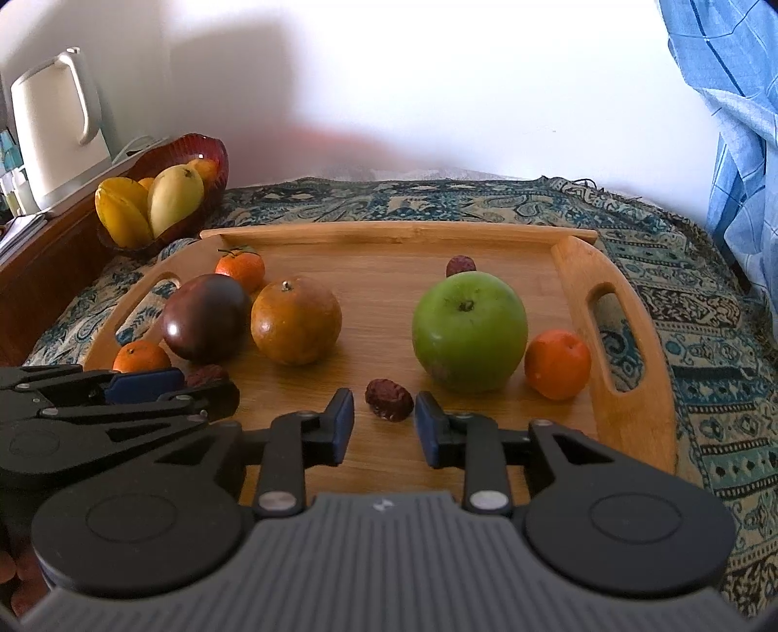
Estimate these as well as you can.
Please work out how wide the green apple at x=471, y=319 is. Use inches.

~2.2 in

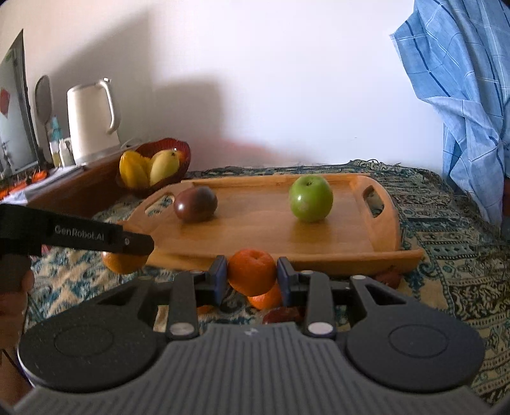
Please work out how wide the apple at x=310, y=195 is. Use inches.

~2.2 in

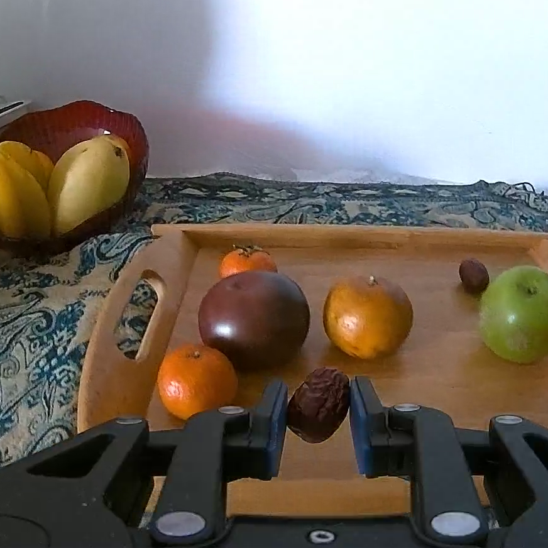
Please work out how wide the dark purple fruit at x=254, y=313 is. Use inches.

~2.5 in

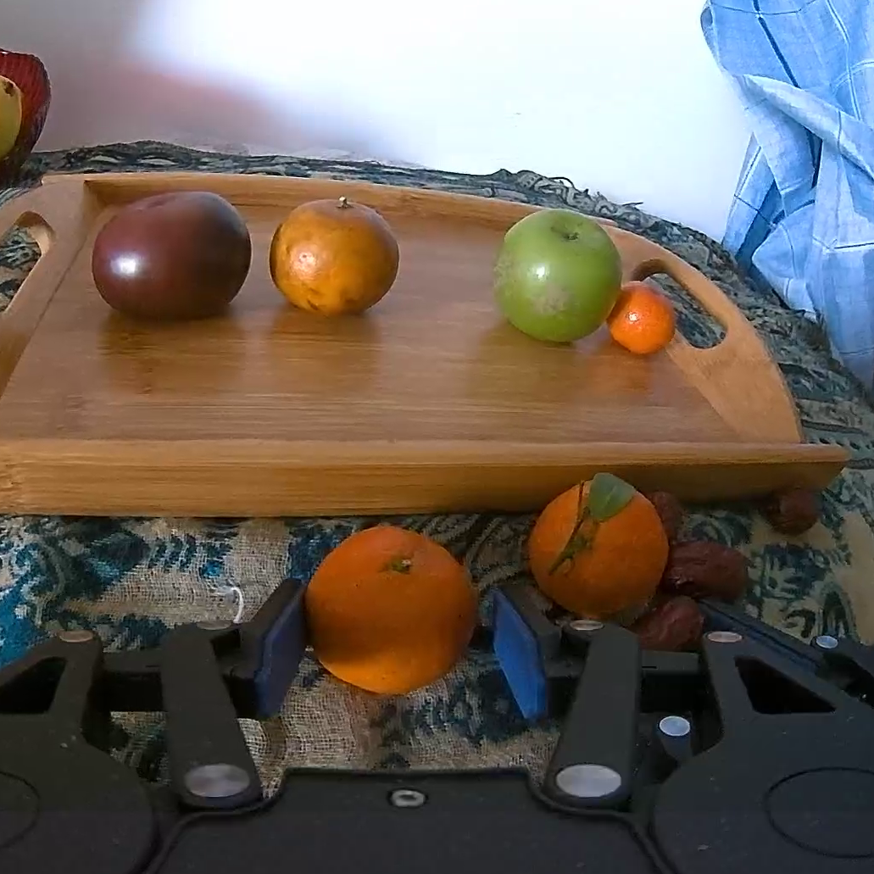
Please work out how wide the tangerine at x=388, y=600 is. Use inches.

~1.5 in

